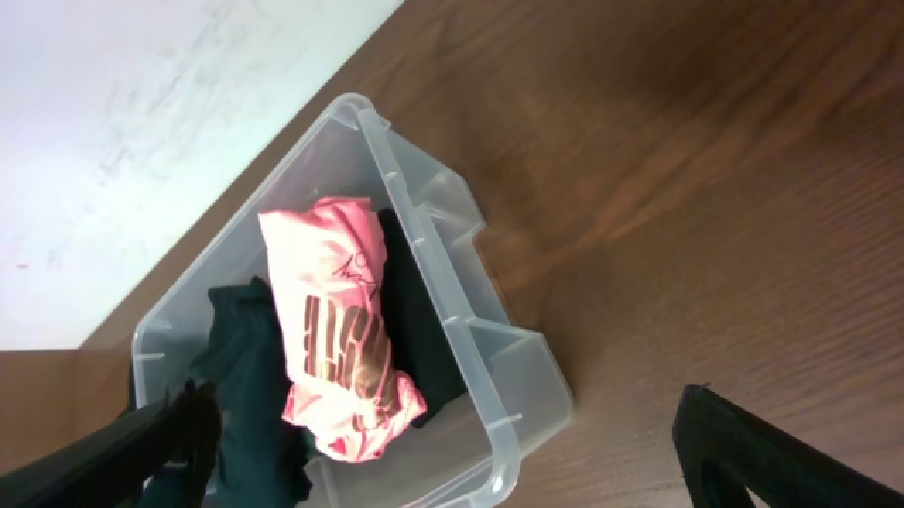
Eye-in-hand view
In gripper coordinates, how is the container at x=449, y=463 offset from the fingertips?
right: 0.0 in; down: 9.7 in; forward: 7.9 in
